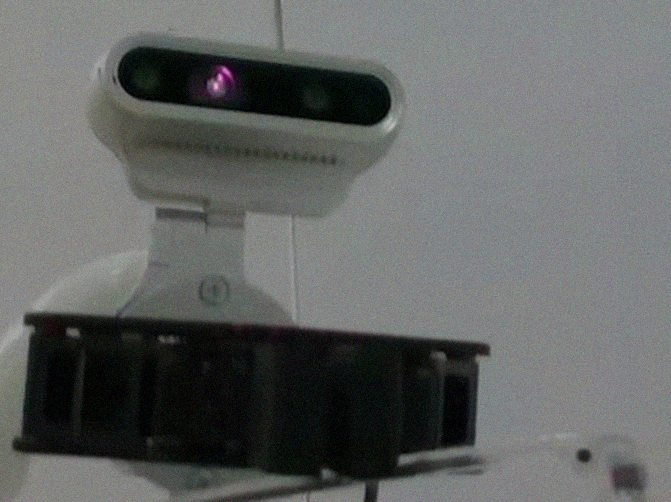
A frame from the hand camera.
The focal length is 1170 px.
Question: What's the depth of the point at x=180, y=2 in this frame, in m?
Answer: Close to 0.783 m.

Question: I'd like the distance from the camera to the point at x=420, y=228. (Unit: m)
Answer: Estimated at 0.787 m.

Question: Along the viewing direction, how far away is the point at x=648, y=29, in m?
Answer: About 0.814 m from the camera.

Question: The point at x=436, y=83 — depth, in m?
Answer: It's 0.794 m away.

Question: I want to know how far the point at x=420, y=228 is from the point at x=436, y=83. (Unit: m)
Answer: They're about 0.099 m apart.

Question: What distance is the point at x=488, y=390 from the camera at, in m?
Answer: The depth is 0.783 m.

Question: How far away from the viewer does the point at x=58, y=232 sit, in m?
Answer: About 0.768 m from the camera.

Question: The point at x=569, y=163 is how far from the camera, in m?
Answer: 0.801 m.

